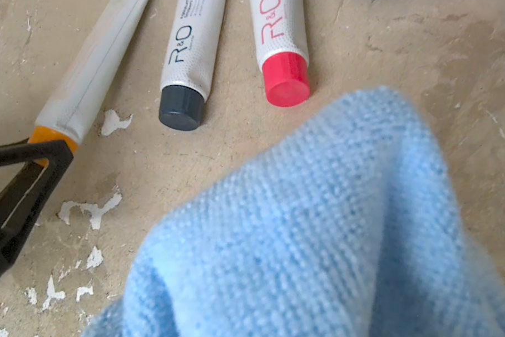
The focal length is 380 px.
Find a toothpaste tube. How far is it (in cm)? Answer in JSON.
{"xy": [73, 106], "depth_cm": 26.1}
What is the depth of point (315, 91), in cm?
24.1
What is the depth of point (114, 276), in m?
0.263
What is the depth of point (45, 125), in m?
0.254
